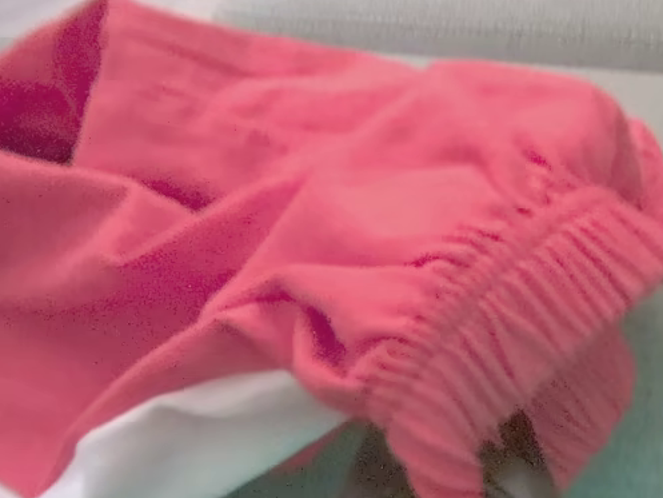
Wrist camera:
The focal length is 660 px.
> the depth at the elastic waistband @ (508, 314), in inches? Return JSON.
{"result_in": 3.2}
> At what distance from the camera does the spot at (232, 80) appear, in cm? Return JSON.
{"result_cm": 18.8}
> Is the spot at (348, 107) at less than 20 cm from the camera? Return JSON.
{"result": true}
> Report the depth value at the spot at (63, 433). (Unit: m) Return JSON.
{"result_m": 0.138}
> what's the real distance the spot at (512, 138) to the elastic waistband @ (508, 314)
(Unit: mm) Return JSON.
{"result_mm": 40}
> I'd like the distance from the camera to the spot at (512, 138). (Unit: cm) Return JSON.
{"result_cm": 11.1}
